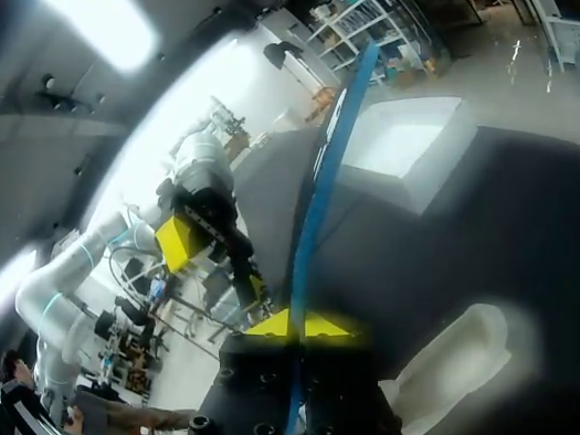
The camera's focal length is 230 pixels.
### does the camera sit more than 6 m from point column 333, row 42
no

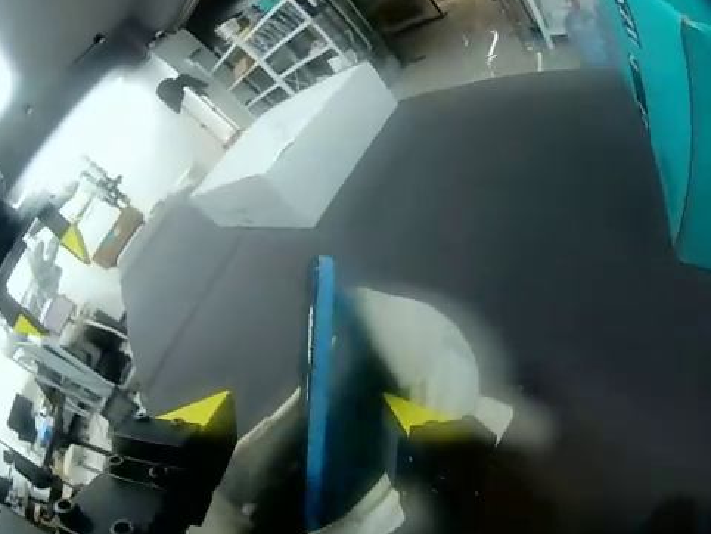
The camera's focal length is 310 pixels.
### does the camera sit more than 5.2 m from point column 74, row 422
no

